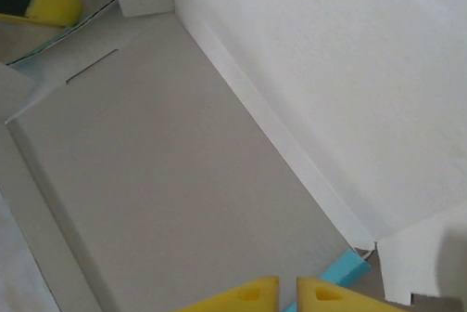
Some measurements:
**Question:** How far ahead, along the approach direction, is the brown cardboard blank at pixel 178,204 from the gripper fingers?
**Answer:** approx. 4.2 inches

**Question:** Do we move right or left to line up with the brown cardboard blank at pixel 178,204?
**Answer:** left

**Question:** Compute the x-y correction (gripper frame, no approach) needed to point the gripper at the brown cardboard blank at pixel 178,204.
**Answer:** left: 2.4 inches; down: 1.7 inches

